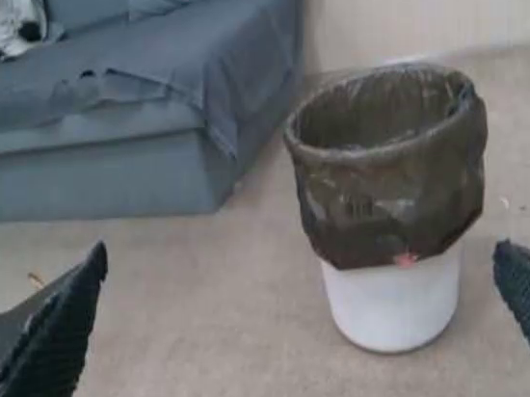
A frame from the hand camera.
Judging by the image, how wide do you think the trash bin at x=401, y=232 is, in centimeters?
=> 23.0 cm
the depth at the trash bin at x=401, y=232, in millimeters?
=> 568 mm
